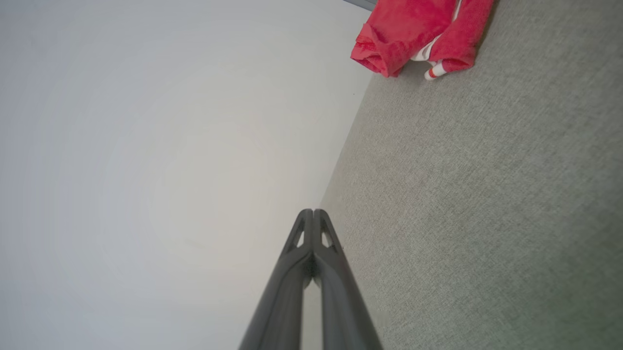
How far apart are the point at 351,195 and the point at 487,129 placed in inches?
7.23

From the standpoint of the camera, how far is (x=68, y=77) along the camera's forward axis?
1.431ft

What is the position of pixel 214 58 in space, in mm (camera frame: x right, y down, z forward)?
(-193, -236, 476)

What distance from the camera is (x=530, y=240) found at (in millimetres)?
113

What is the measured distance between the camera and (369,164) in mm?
277

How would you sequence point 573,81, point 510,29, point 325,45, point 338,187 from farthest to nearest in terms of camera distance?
point 325,45 → point 338,187 → point 510,29 → point 573,81

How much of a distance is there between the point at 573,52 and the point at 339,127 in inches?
19.16

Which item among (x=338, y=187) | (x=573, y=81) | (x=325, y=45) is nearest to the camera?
(x=573, y=81)

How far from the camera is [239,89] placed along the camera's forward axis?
1.677 feet

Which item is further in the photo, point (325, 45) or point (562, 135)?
point (325, 45)

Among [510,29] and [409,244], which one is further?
[409,244]

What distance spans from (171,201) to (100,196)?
6.04 inches

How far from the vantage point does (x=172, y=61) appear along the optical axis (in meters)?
0.465

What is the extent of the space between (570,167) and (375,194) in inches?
6.25

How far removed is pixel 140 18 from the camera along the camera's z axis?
422mm

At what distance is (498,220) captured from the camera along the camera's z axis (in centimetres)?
12.9

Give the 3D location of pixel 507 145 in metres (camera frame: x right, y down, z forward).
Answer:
(0.110, -0.017, 0.131)

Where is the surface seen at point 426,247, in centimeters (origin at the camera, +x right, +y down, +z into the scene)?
(8.3, 5.2, 17.3)

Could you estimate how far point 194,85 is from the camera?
490 mm

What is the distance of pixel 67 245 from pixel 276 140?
0.571m

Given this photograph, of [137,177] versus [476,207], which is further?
[137,177]

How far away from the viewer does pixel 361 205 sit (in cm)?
27.5

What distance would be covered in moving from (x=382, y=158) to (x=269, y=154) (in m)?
0.369
